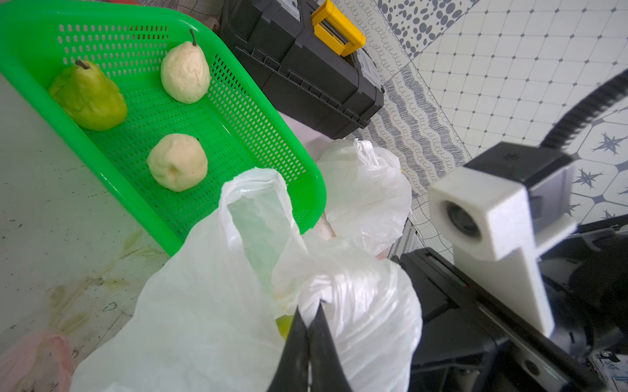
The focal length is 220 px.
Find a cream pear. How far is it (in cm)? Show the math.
Position in the image: (185, 72)
Edge pixels: (161, 77), (206, 60)
Size in the image = √((206 - 161)² + (77 - 60)²) = 48 px
Real size ≈ 7.3 cm
Depth = focal length · real size / size in the image = 220 · 7.3 / 48 = 33.5 cm
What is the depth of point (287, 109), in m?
0.554
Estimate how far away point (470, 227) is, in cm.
9.7
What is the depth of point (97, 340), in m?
0.224
